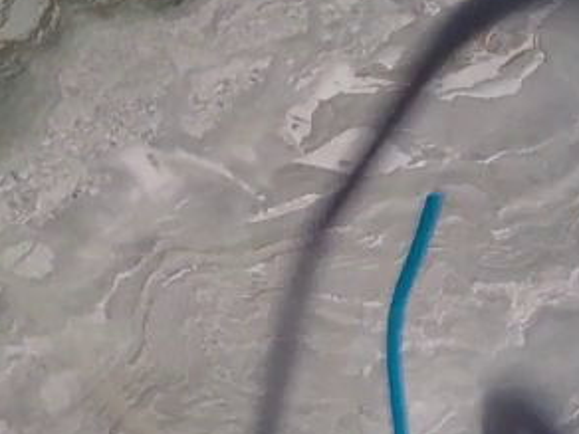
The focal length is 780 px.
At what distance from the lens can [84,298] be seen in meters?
0.20

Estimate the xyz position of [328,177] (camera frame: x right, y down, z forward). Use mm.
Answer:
(12, -12, 245)

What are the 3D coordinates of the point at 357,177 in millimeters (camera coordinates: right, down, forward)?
(21, -12, 248)

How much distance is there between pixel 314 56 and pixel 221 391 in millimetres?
133

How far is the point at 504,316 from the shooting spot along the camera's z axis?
0.23 meters

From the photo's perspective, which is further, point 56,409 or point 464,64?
point 464,64

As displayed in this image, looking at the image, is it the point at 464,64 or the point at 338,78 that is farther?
the point at 464,64

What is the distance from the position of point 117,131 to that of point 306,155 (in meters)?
0.06

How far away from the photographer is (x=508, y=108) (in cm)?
28.7

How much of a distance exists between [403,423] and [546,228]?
0.09 metres

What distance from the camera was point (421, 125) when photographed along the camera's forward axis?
270mm

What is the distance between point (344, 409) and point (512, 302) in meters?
0.07

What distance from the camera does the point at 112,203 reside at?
0.718 ft

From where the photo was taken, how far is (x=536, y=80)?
11.82 inches

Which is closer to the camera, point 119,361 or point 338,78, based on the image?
point 119,361

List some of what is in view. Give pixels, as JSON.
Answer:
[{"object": "teal strand", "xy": [397, 357]}]

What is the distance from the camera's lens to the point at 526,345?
226mm

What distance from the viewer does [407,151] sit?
26.1cm
